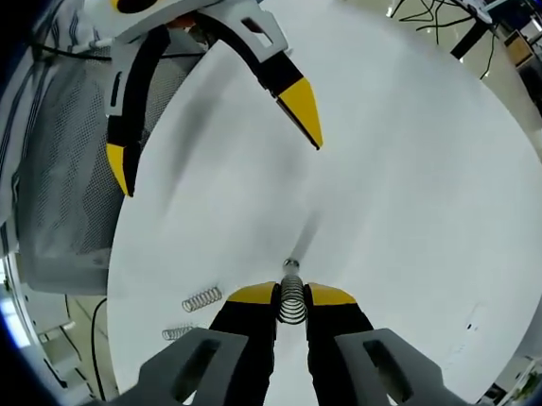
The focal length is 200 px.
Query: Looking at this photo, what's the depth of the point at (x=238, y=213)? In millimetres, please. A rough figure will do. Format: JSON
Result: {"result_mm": 208}
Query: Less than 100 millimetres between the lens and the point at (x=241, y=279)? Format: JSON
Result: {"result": false}
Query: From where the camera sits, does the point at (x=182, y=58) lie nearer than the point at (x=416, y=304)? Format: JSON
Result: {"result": false}
